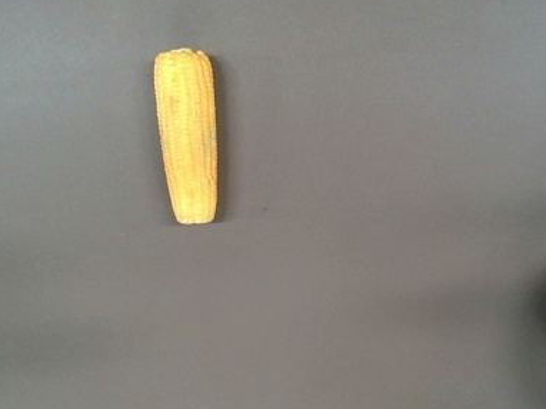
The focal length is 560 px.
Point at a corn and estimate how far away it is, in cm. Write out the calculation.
Location: (186, 135)
Opposite edges: (182, 48), (195, 224)
Size in the image = sqrt((195 - 182)**2 + (224 - 48)**2) = 176 px
Real size ~ 15.4 cm
Depth = focal length * real size / size in the image = 560 * 15.4 / 176 = 49.0 cm
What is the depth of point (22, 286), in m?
0.570
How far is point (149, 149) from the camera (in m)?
0.532
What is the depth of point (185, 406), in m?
0.607
